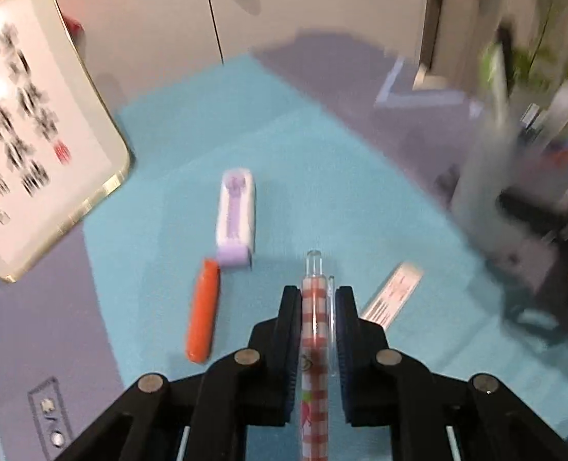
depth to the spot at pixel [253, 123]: 289 mm
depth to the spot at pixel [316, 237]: 210 mm
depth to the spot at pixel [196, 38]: 486 mm
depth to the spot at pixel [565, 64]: 381 mm
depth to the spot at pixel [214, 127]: 293 mm
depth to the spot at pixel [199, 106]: 321 mm
